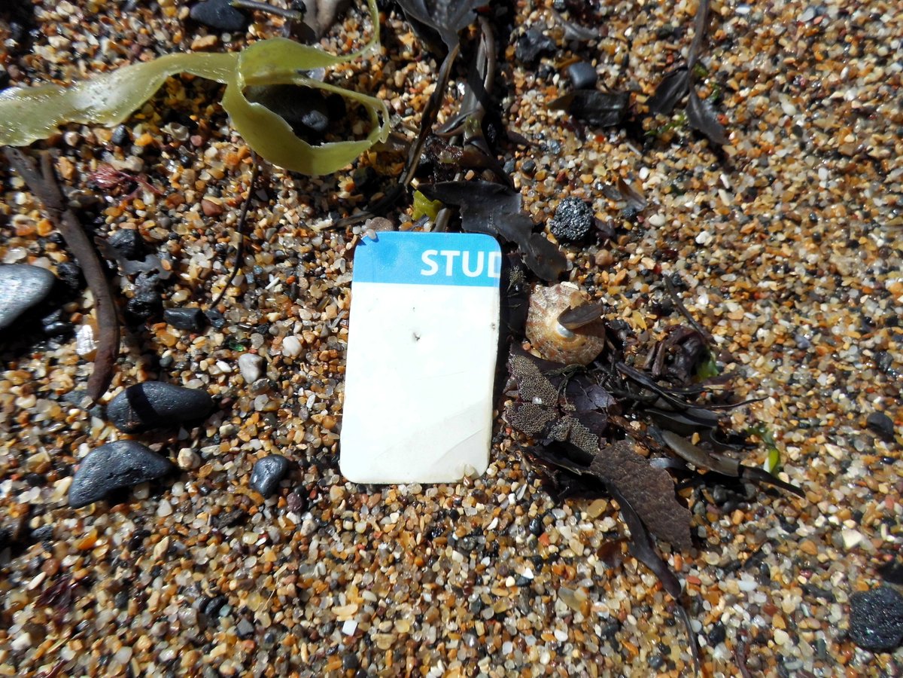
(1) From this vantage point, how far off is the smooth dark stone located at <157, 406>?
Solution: ~205 mm.
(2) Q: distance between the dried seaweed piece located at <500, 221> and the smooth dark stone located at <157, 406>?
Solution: ~131 mm.
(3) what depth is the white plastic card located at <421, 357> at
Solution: ~219 mm.
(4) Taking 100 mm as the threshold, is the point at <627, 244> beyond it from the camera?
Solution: Yes.
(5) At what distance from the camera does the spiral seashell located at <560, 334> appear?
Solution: ~215 mm.
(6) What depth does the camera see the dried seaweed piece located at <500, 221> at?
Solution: ~228 mm.
